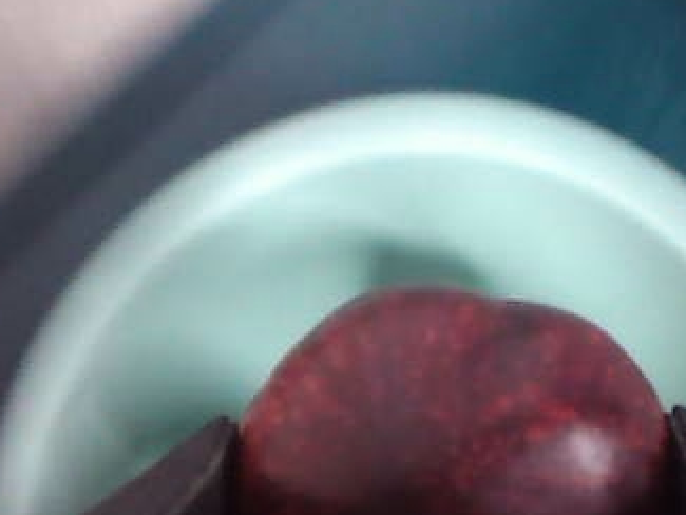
1. Seen from the camera, which is farther off, the plum seen at (450,494) or pixel (537,271)?
Pixel (537,271).
2. How far is it from the bowl seen at (399,212) over to the plum seen at (450,494)?
77mm.
3. Find the distance between pixel (585,492) and the camera.
102mm.
